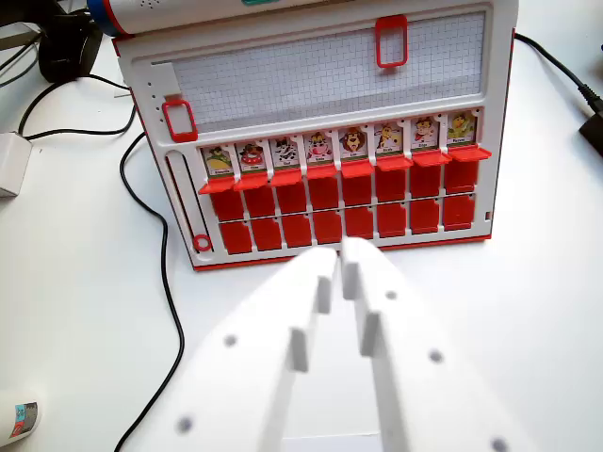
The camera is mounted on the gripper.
distance from camera to the white box @ (11,162) in inches?
Answer:
about 16.4 in
distance from camera to pixel (72,346) in inches?
Answer:
about 13.2 in
distance from camera to pixel (159,121) in inches?
Answer:
about 10.9 in
distance from camera to pixel (108,289) in inches?
Answer:
about 13.9 in
distance from camera to pixel (336,133) in inches?
Answer:
about 11.2 in
distance from camera to pixel (546,241) in inches?
Answer:
about 12.8 in
